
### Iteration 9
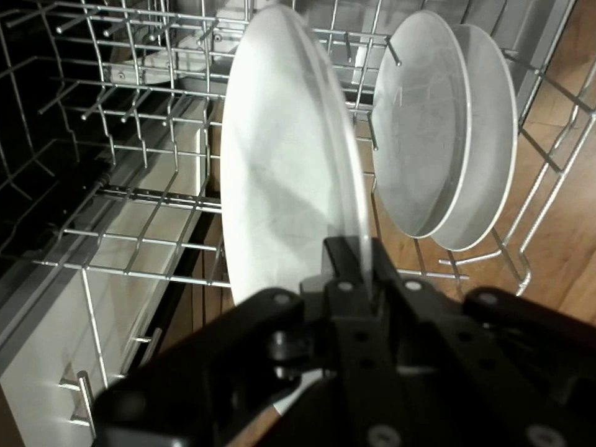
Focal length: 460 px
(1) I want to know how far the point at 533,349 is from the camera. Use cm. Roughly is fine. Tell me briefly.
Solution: 11 centimeters or so.

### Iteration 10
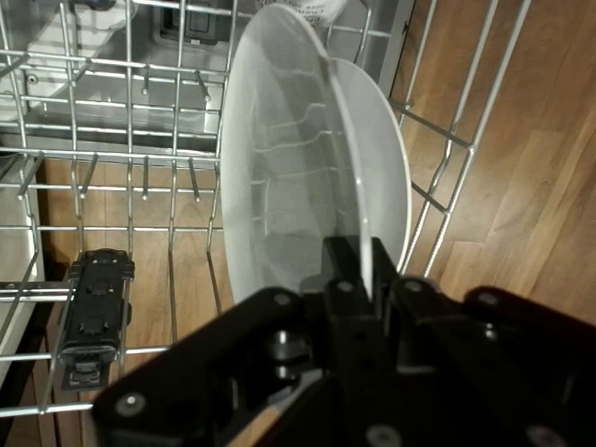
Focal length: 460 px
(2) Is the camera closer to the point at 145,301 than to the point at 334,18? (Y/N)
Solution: N.
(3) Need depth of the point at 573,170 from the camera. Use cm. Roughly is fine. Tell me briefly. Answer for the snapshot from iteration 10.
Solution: The camera is 138 centimeters from the point at 573,170.
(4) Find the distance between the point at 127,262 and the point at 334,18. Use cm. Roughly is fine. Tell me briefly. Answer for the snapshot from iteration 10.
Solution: That's roughly 29 centimeters.
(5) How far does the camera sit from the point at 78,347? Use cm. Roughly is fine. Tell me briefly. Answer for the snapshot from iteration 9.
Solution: Somewhere near 58 centimeters.
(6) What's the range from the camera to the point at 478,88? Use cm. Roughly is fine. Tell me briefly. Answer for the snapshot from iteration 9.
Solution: 36 centimeters or so.
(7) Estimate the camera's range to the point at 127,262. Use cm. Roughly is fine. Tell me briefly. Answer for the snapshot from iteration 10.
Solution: 44 centimeters or so.
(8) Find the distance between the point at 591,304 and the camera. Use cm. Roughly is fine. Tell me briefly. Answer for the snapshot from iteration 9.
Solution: Estimated at 150 centimeters.
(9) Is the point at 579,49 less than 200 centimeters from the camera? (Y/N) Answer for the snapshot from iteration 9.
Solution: Y.
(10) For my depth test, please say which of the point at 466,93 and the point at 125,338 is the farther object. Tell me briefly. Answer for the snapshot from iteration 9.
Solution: Farther: the point at 125,338
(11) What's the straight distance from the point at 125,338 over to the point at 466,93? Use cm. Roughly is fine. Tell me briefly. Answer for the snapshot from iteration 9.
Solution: About 65 centimeters apart.
